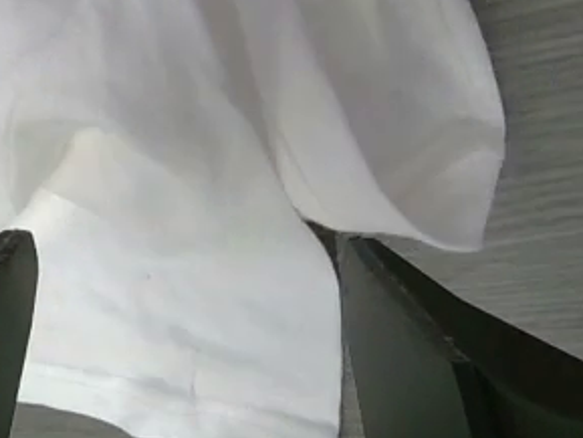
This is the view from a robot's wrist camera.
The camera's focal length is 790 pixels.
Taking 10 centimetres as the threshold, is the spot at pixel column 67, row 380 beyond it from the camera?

Yes.

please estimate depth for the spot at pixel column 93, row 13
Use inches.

7.1 inches.

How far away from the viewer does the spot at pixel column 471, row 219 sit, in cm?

21.6 centimetres.

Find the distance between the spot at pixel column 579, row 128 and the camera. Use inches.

8.5 inches.

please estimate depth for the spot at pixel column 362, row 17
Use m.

0.204 metres.

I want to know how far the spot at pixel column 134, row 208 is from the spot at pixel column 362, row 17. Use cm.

7.7 centimetres.

